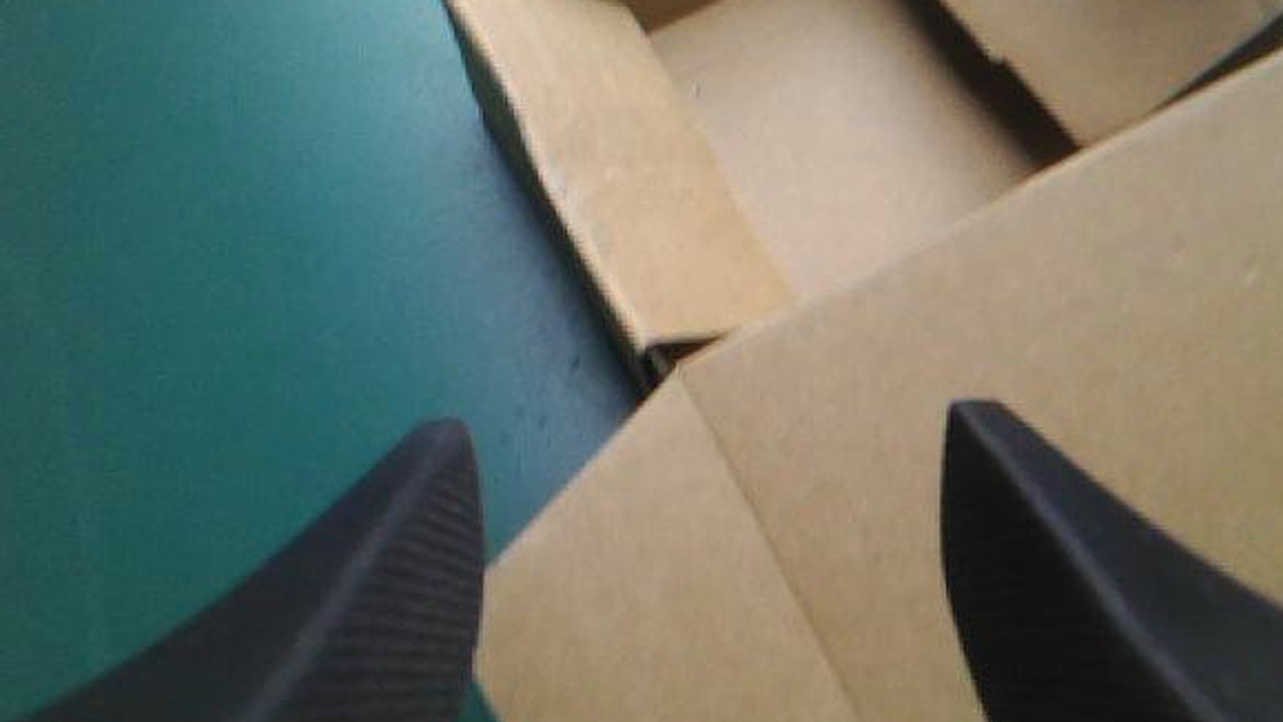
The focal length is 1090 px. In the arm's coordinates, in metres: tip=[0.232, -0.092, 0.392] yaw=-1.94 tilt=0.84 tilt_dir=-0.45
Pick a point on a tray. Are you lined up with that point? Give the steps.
Tray: at (852, 100)
Where the gripper would land if lowered vertically: (638, 686)
Gap right in the image ≈ 0.099 m
Gap up in the image ≈ 0.248 m
Image right, in the arm's axes = (cos(yaw), sin(yaw)) = (cos(-1.94), sin(-1.94)) = (-0.361, -0.933)
Image up, in the arm's axes = (-sin(yaw), cos(yaw)) = (0.933, -0.361)
Move = gap right × image right + gap up × image up = 0.099 × (-0.361, -0.933) + 0.248 × (0.933, -0.361) = (0.196, -0.182) m
Target = tip + move = (0.232, -0.092) + (0.196, -0.182) = (0.428, -0.274) m
Length of the move = √(0.196² + (-0.182)²) = 0.267 m
Lined up (within 0.02 m)? 0.267 ≥ 0.02, so no
